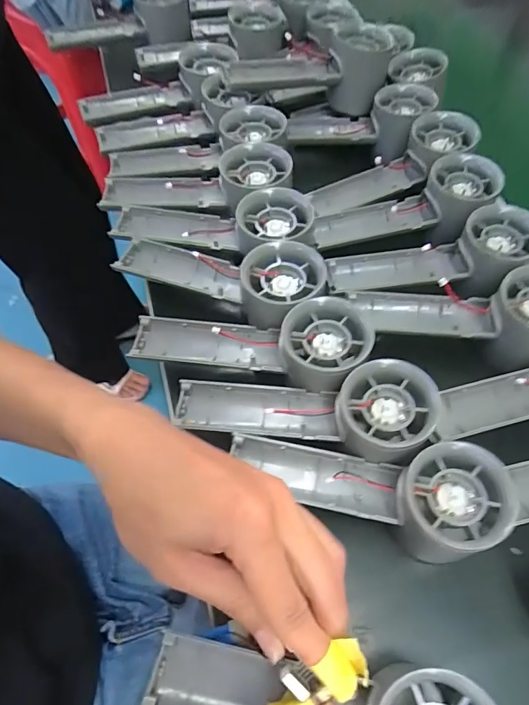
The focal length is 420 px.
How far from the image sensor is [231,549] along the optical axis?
6.45 inches

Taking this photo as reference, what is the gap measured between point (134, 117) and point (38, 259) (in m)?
0.46

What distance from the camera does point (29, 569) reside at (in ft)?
1.02

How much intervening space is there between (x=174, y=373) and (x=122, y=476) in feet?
0.42

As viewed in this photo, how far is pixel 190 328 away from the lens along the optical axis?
0.31m

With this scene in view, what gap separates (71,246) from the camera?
81.2 cm

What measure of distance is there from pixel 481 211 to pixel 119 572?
0.44 metres

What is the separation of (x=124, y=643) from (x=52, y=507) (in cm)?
13.9

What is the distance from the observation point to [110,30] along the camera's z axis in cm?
55.0

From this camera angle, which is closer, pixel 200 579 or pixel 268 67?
pixel 200 579

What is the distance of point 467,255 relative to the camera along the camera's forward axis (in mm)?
324

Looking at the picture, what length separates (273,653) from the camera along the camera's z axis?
164 millimetres

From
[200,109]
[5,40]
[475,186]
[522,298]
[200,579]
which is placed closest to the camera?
[200,579]

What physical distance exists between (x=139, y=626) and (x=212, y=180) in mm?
393

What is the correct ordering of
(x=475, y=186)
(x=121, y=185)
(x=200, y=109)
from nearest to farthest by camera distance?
(x=475, y=186)
(x=121, y=185)
(x=200, y=109)

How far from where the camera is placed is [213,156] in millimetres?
408

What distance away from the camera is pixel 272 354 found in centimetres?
29.9

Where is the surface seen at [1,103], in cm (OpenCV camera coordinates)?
(-39.8, -36.9, 76.3)

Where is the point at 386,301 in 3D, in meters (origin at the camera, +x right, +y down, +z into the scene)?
(0.093, -0.035, 0.319)

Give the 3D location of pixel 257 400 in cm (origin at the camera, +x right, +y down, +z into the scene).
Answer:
(-0.3, 3.5, 27.9)

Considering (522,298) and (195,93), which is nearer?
(522,298)

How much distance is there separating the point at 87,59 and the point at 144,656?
4.197 ft

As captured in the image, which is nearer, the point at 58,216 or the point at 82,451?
the point at 82,451
